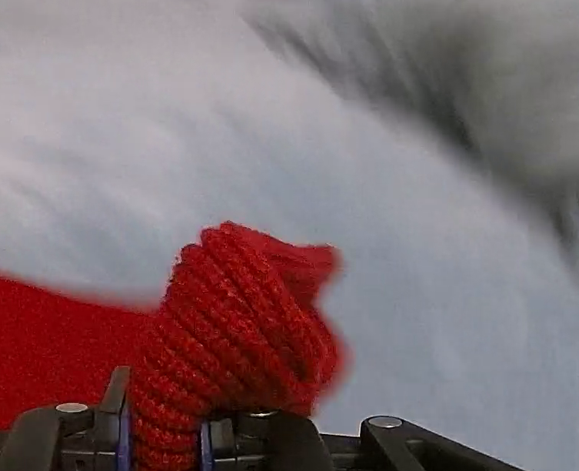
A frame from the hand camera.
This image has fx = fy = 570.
Input: In terms of depth, which comes first from the camera: the surface at x=524, y=19 or the surface at x=535, y=442?
Output: The surface at x=535, y=442
Input: Distance of the surface at x=416, y=238 from the lens?
Output: 52.8 cm
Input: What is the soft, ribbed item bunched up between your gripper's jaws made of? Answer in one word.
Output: Fabric
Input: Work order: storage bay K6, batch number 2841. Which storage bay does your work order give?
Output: The work order gives storage bay K6.
Input: For this image, determine the depth of the spot near x=554, y=68.
Output: 57.4 cm
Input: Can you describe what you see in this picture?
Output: A dark gripper is pinching a bunched-up piece of red ribbed knit fabric, with a blurry pale grey-blue background and a darker grey patch at the upper right.
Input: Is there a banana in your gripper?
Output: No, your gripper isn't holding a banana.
